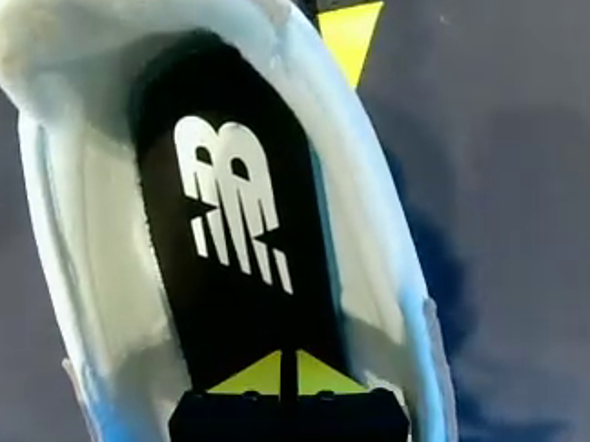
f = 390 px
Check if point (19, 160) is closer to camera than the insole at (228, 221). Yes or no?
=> no
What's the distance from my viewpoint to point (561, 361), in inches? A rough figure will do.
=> 6 inches
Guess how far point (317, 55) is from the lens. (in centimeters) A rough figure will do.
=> 7 centimeters
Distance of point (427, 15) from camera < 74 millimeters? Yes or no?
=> no
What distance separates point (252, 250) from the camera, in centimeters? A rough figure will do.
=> 11 centimeters
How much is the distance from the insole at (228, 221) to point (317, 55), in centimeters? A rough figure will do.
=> 6 centimeters
